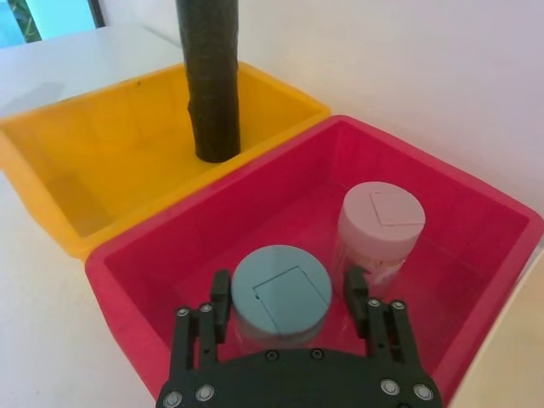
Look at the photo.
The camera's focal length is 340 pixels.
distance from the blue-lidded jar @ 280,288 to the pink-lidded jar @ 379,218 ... 8 cm
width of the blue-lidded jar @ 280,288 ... 5 cm
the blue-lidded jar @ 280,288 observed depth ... 16 cm
